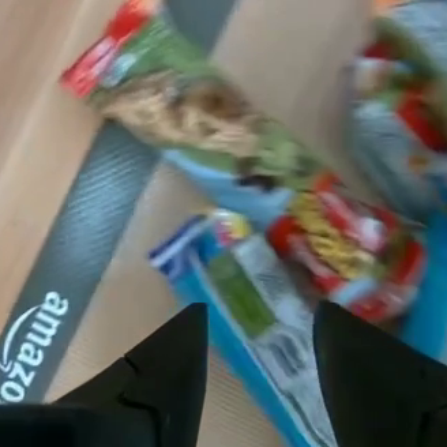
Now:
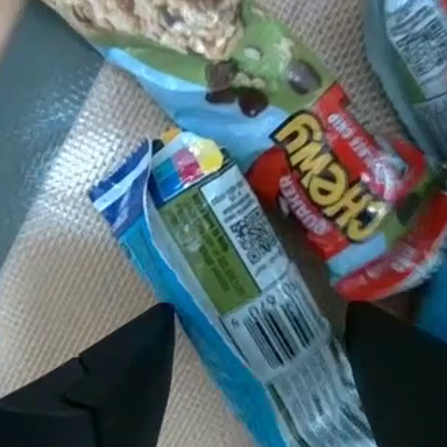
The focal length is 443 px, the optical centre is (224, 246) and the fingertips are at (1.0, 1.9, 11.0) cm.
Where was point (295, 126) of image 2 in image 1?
[299, 200]
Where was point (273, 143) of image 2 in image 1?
[283, 212]
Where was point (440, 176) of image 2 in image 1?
[409, 232]
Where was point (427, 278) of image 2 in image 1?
[405, 305]
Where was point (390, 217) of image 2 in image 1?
[375, 262]
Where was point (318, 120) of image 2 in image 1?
[317, 196]
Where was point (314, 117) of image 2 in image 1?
[313, 194]
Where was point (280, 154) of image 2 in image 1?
[289, 220]
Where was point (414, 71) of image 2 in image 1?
[384, 157]
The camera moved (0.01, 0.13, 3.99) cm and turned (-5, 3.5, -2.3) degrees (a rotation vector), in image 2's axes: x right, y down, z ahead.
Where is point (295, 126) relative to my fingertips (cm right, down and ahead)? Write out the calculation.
In image 1: (299, 200)
Lens distortion: small
Corrected for the turn = (299, 200) rotated by (5, -3.5, 2.3) degrees = (275, 164)
Parallax in y = 164 − 126 = 38 px
Pixels from centre = 164 − 246 = -82 px
Depth = (focal length × move down − pixels from centre × move ahead) / parallax = (443 × 0.13 − (-82) × 3.99) / 38 = (57.59 − (-327.18)) / 38 = 384.77 / 38 = 10.1 cm
Right of the camera = (x − centre x) × depth / focal length = (295 − 224) × 10.1 / 443 = 1.6 cm
Down from the camera = (y − centre y) × depth / focal length = (126 − 246) × 10.1 / 443 = -2.7 cm
Offset = (right, down, depth) − fingertips = (1.6, -2.7, 10.1) − (1.0, 1.9, 11.0) = (0.6, -4.6, -0.9) cm
Would the fingertips close on that exact spot? no
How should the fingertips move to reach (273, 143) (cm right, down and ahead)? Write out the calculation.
In image 1: (283, 212)
Lens distortion: small
Corrected for the turn = (283, 212) rotated by (5, -3.5, 2.3) degrees = (258, 175)
Parallax in y = 175 − 143 = 32 px
Pixels from centre = 175 − 246 = -71 px
Depth = (focal length × move down − pixels from centre × move ahead) / parallax = (443 × 0.13 − (-71) × 3.99) / 32 = (57.59 − (-283.29)) / 32 = 340.88 / 32 = 10.7 cm
Right of the camera = (x − centre x) × depth / focal length = (273 − 224) × 10.7 / 443 = 1.2 cm
Down from the camera = (y − centre y) × depth / focal length = (143 − 246) × 10.7 / 443 = -2.5 cm
Offset = (right, down, depth) − fingertips = (1.2, -2.5, 10.7) − (1.0, 1.9, 11.0) = (0.2, -4.4, -0.3) cm
Would the fingertips close on that exact spot? no
